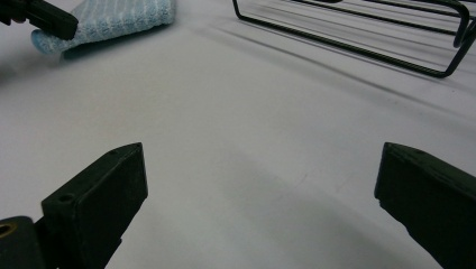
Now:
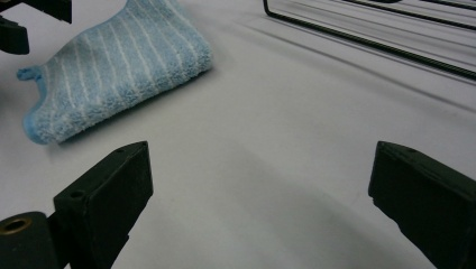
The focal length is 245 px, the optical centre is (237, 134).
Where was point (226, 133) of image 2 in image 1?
[195, 126]
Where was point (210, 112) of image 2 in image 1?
[182, 108]
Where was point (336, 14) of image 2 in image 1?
[300, 15]
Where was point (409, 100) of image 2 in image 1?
[358, 90]
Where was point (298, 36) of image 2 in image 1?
[265, 37]
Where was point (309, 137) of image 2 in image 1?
[269, 126]
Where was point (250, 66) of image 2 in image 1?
[221, 65]
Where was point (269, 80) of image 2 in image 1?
[237, 77]
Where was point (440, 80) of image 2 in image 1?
[386, 72]
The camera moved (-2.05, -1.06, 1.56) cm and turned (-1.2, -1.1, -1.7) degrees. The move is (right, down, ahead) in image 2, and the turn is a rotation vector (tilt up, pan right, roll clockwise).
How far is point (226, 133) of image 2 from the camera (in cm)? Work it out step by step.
In image 1: (195, 126)
Lens distortion: small
With the camera's turn undone = (195, 126) rotated by (1.2, 1.1, 1.7) degrees = (200, 120)
Parallax in x = 200 - 226 = -26 px
Pixels from centre = 200 - 237 = -37 px
Depth = (focal length * move right - pixels from centre * move ahead) / parallax = (245 * (-2.05) - (-37) * 1.56) / (-26) = (-502.25 - (-57.72)) / (-26) = -444.53 / (-26) = 17.1 cm
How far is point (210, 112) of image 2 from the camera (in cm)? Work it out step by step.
In image 1: (182, 108)
Lens distortion: small
With the camera's turn undone = (182, 108) rotated by (1.2, 1.1, 1.7) degrees = (188, 101)
Parallax in x = 188 - 210 = -22 px
Pixels from centre = 188 - 237 = -49 px
Depth = (focal length * move right - pixels from centre * move ahead) / parallax = (245 * (-2.05) - (-49) * 1.56) / (-22) = (-502.25 - (-76.44)) / (-22) = -425.81 / (-22) = 19.4 cm
